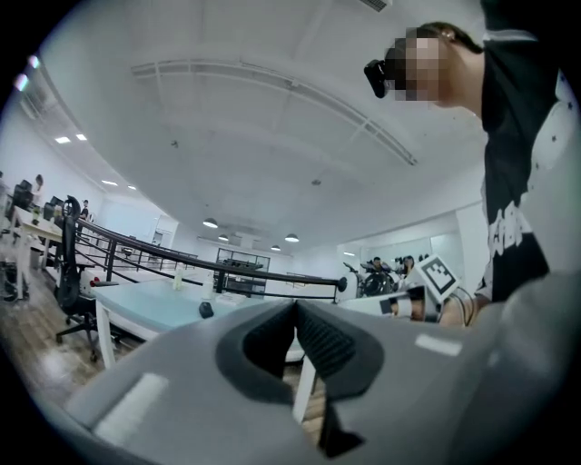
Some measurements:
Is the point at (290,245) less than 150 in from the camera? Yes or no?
no

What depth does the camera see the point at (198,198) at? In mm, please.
5175 mm

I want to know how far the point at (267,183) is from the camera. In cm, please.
417.7 cm

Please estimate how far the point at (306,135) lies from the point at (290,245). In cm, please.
561.7 cm

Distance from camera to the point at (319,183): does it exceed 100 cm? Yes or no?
yes

